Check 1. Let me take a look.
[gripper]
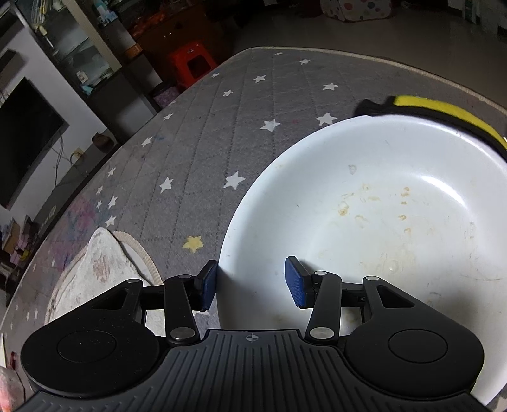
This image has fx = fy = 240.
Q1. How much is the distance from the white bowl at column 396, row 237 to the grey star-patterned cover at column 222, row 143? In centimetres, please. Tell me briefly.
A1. It's about 23.0 centimeters.

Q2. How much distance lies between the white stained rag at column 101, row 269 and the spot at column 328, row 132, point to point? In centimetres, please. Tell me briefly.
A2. Estimated: 30.5 centimeters.

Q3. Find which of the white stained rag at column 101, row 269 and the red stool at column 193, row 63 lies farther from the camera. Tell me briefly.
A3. My answer is the red stool.

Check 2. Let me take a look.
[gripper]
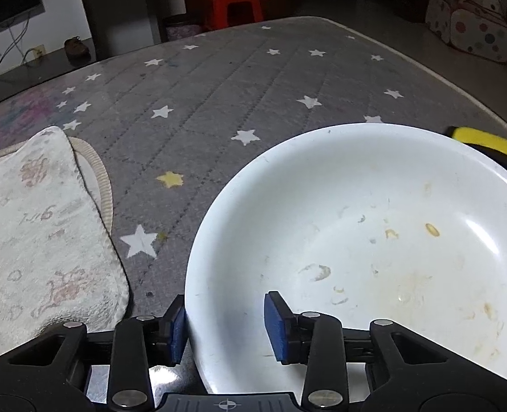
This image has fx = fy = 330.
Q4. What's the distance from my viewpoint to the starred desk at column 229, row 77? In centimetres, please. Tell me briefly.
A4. Looks like 37.3 centimeters.

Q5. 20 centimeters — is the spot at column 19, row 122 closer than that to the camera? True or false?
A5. False.

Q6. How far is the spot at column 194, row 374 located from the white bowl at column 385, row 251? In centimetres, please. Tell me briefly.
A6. Around 13.4 centimeters, point to point.

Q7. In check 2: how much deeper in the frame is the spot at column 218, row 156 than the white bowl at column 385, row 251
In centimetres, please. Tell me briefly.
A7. The spot at column 218, row 156 sits 7.4 centimeters further back.

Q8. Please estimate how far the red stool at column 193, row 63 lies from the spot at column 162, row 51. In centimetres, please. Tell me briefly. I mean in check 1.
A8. Roughly 34.7 centimeters.

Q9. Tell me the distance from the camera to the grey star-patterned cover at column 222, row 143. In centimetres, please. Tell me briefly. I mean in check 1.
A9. 29.4 centimeters from the camera.

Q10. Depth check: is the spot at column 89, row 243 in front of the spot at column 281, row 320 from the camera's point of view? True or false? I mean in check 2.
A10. False.

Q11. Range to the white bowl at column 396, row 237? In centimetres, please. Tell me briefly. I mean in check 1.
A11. Depth: 14.4 centimeters.

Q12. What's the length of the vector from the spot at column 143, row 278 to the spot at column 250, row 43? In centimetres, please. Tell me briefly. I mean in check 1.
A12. ~303.1 centimeters

